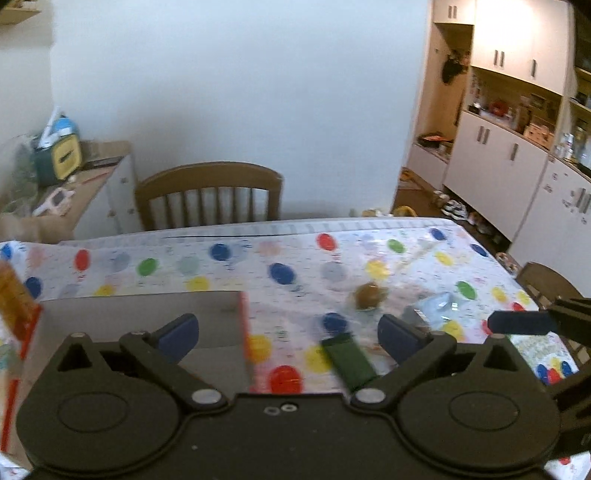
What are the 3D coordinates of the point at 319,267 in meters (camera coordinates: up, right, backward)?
(-0.048, 0.043, -0.497)

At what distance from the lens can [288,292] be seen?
17.42 inches

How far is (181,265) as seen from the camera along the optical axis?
468 mm

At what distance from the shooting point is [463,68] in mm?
2131

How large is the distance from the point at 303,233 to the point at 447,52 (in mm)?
3059

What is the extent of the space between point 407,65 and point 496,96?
1684 millimetres

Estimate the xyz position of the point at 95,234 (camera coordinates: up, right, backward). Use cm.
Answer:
(2.1, -55.6, -63.2)

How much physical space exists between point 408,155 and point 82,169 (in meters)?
3.05

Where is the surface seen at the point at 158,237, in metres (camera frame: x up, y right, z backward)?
(0.008, -0.278, -0.518)

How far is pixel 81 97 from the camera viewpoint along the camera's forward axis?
2.471ft

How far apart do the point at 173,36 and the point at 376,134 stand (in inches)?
38.43

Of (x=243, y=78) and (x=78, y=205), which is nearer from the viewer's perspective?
(x=78, y=205)

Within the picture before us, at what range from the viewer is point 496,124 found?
66.32 inches

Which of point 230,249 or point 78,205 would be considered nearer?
point 230,249

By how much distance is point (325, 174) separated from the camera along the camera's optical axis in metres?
1.27

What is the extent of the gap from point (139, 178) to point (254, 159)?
507 millimetres

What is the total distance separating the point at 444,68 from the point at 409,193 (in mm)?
1526

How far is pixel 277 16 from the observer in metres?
0.80

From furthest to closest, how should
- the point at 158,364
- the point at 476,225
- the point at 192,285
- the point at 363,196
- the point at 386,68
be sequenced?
1. the point at 476,225
2. the point at 363,196
3. the point at 386,68
4. the point at 192,285
5. the point at 158,364

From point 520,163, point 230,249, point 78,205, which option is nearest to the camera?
point 230,249

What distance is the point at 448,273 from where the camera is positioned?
1.681ft

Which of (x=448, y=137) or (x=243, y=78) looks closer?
(x=243, y=78)

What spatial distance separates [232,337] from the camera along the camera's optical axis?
335 millimetres
